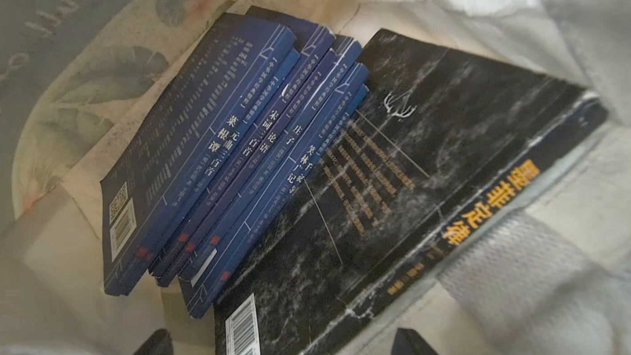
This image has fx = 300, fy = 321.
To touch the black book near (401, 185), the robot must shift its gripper 5 cm to the right, 2 cm up and 6 cm forward.
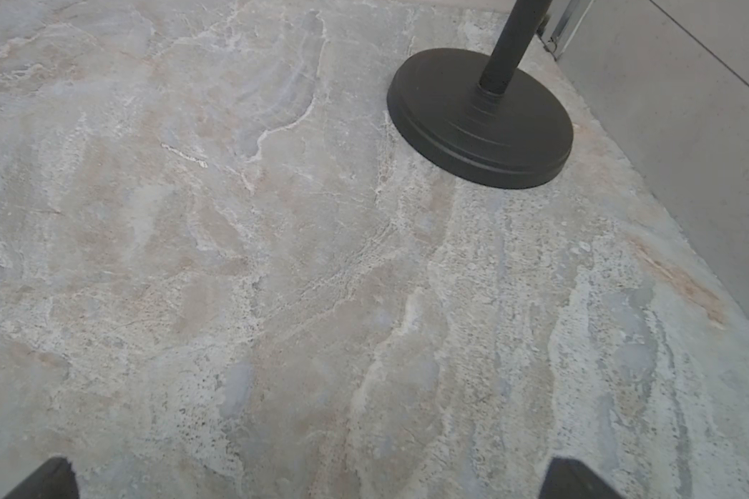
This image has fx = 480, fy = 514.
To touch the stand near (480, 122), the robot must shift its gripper 10 cm to the right, 0 cm up and 20 cm forward.
